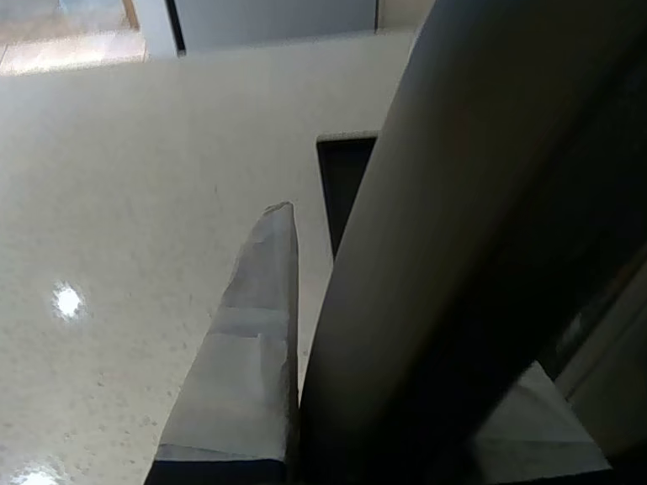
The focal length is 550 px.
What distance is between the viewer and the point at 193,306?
0.37 metres

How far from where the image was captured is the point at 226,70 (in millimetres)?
544

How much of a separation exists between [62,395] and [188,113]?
28.1 cm

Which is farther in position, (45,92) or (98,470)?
(45,92)

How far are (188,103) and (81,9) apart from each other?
77.44 inches

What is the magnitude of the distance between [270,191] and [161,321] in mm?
138

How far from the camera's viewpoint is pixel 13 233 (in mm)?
412

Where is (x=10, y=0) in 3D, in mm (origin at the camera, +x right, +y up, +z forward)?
(-1281, 991, 2154)

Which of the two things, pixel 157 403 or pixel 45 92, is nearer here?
pixel 157 403

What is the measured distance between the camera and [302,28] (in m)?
1.47

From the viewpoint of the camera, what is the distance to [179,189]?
43.9 centimetres

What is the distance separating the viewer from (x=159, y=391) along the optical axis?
32.6 cm

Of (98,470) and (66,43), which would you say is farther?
(66,43)

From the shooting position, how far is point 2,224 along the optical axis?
417mm

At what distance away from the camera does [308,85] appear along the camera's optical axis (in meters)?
0.52

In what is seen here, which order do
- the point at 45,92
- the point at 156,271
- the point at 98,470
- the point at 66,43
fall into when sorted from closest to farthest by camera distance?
the point at 98,470
the point at 156,271
the point at 45,92
the point at 66,43

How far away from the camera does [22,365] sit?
33.8cm

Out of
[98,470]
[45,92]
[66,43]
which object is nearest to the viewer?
[98,470]

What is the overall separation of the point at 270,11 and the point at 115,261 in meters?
1.19

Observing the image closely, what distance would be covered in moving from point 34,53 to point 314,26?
3.711 feet

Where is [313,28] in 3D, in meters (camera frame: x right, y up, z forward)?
(-0.031, 0.580, 1.481)

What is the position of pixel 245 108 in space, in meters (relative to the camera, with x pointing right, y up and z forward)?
(-0.073, 0.123, 0.502)

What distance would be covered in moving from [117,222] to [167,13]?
42.69 inches
